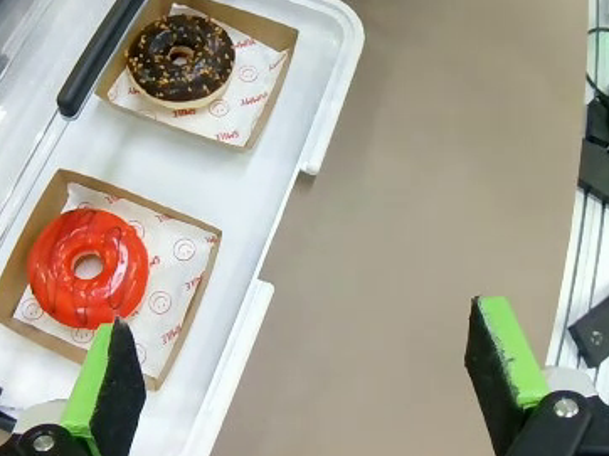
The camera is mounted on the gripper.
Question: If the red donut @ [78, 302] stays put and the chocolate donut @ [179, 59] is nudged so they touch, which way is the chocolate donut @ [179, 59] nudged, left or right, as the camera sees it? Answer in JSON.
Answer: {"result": "left"}

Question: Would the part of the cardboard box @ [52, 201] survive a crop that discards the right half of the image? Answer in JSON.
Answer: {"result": "yes"}

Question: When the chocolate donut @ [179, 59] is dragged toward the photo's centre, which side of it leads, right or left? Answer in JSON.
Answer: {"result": "right"}

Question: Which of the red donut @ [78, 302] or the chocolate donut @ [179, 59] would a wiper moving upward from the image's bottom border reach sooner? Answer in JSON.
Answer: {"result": "the red donut"}

